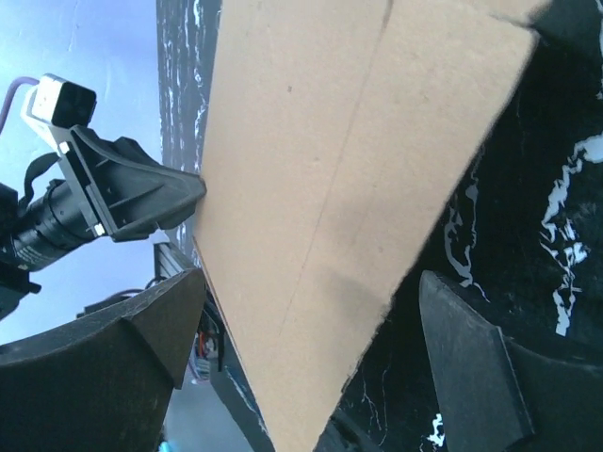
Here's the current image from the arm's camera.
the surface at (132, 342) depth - 3.8 in
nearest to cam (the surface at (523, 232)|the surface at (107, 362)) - The surface at (107, 362)
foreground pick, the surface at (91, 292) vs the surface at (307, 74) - The surface at (307, 74)
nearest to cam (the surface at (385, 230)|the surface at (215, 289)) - The surface at (385, 230)
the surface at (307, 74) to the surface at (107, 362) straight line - 6.0 in
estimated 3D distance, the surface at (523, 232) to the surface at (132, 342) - 6.0 in
